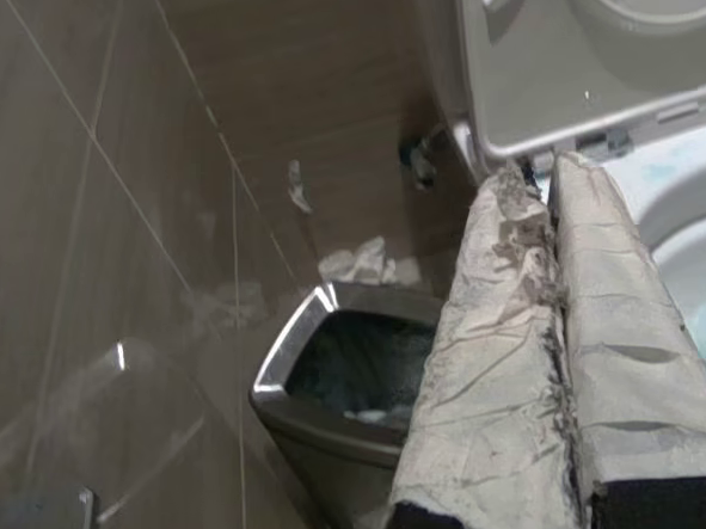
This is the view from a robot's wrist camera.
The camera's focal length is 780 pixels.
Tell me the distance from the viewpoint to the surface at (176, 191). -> 80.7 cm or so.
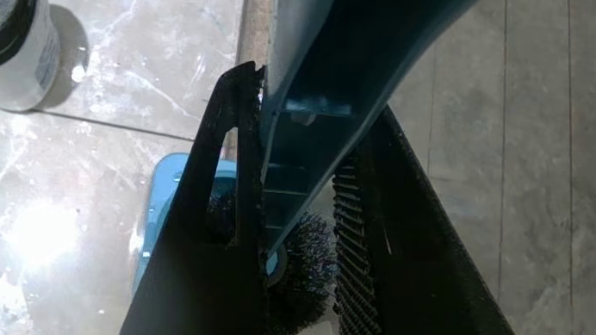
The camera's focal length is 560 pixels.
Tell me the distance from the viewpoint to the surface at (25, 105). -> 44.7 cm or so.
